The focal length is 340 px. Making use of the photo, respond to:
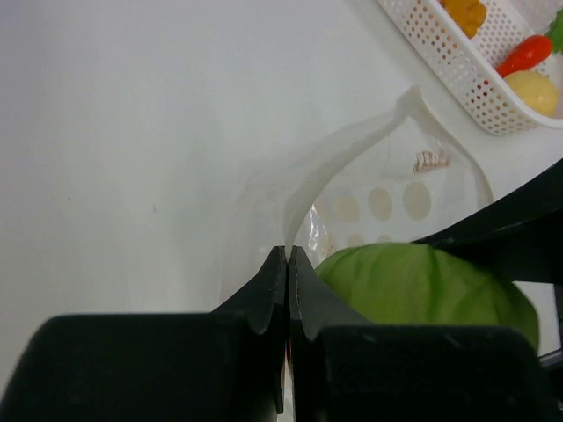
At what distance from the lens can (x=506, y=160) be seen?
0.467 m

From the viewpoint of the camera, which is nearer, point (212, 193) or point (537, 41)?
point (212, 193)

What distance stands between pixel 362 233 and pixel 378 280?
11.30 inches

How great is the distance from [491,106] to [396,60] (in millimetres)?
137

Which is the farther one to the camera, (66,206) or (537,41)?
(537,41)

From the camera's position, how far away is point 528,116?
384mm

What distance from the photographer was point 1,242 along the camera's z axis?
0.333 m

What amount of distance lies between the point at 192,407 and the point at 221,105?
1.338 feet

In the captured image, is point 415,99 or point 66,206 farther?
point 415,99

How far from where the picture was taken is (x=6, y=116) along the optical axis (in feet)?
1.175

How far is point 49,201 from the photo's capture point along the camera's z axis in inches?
13.73

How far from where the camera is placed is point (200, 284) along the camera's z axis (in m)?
0.360

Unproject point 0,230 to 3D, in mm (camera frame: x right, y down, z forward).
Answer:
(-282, 19, 335)

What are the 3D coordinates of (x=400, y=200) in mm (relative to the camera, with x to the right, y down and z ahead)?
(142, -14, 426)

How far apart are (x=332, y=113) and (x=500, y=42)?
0.301 metres

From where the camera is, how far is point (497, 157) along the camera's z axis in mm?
465

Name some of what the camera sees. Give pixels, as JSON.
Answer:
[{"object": "white zipper band", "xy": [348, 158]}]

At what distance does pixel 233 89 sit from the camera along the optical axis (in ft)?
1.354
